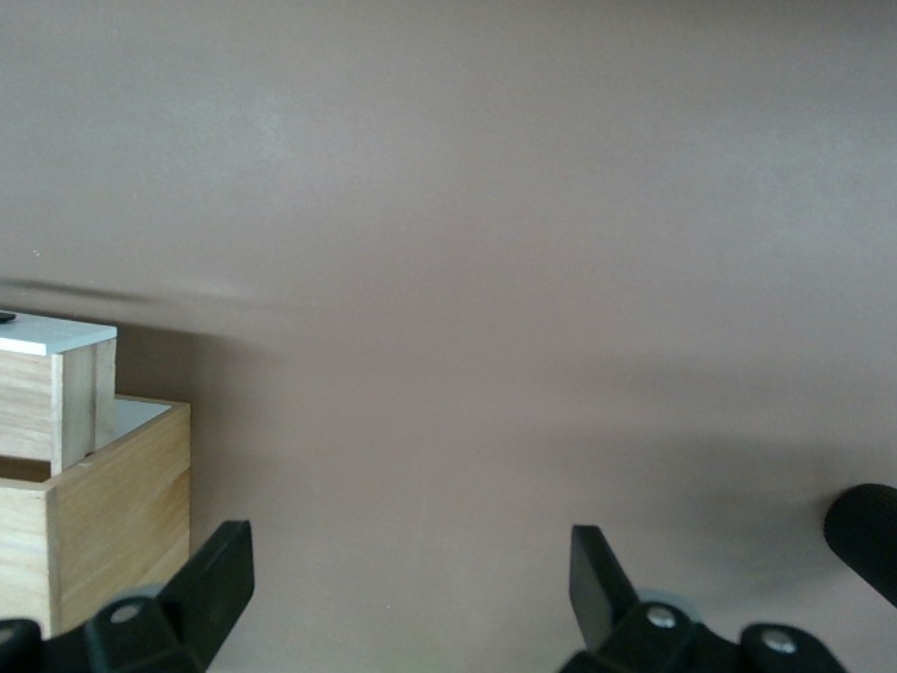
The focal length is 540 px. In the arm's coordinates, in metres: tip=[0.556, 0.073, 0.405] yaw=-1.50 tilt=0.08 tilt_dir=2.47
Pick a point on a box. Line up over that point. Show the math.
Box: at (58, 363)
Where the gripper would land: (457, 330)
Error right in the image ~ -0.296 m
Error up in the image ~ 0.001 m
Image right, in the arm's axes = (cos(yaw), sin(yaw)) = (cos(-1.50), sin(-1.50)) = (0.071, -0.997)
Image up, in the arm's axes = (-sin(yaw), cos(yaw)) = (0.997, 0.071)
Move = error right * image right + error up * image up = -0.296 * (0.071, -0.997) + 0.001 * (0.997, 0.071) = (-0.020, 0.295) m
New position = tip + move = (0.556, 0.073) + (-0.020, 0.295) = (0.536, 0.368) m
Length of the move = sqrt((-0.020)**2 + 0.295**2) = 0.296 m
Lined up before moving (within 0.02 m)? 0.296 >= 0.02, so no
